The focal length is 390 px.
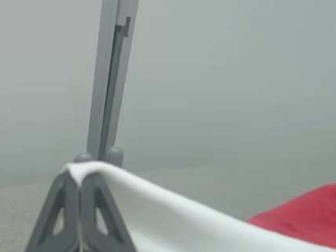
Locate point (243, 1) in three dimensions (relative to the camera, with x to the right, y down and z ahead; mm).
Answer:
(140, -238, 809)

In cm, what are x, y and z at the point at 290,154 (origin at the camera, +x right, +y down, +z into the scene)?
(31.2, 7.6, 109.6)

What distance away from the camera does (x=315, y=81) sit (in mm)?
1015

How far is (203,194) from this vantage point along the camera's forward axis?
48.2 cm

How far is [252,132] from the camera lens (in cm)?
99.4

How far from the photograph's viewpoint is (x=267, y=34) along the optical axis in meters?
0.88

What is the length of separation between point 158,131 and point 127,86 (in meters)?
0.14

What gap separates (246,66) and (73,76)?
0.38 meters

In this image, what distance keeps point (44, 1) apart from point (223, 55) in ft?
1.27

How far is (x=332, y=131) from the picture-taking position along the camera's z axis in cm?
113.7

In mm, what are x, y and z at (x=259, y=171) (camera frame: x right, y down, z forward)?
(125, 65, 577)

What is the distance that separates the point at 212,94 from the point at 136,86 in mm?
183

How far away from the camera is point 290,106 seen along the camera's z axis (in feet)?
3.33

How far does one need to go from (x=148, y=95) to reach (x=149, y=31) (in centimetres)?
13.0

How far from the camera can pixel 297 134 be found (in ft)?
3.53

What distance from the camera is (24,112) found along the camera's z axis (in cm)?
67.0

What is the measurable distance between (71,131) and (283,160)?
37.4 cm

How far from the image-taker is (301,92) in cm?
100.7
